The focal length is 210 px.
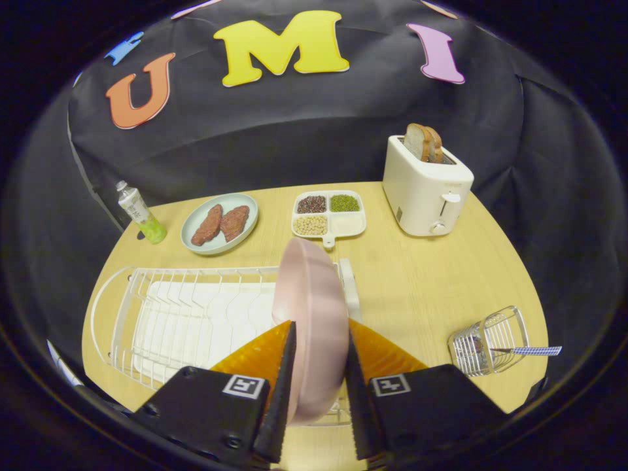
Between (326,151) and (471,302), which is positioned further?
(326,151)

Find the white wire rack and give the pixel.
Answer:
(182,314)

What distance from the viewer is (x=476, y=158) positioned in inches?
20.86

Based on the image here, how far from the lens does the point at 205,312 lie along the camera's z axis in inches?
12.38

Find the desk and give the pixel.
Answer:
[417, 288]

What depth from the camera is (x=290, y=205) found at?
0.524m

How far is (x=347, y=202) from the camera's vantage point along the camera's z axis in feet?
1.596

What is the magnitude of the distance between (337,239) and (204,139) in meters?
0.484

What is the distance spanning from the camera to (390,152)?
40.2 cm

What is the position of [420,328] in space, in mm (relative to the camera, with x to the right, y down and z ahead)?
(160, 160, 258)

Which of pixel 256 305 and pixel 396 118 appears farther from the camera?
pixel 396 118

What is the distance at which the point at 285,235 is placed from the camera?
44.7 centimetres

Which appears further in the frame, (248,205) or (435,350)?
(248,205)

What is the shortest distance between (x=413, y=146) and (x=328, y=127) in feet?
0.811

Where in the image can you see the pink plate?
(313, 314)

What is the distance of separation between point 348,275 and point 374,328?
0.349 ft

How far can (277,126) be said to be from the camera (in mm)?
481

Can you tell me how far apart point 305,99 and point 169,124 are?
1.303 feet

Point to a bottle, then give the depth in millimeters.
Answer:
[141, 213], 375 millimeters

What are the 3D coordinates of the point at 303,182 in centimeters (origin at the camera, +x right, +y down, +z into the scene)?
(-3.1, -18.5, 61.9)

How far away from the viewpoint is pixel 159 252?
0.448 m
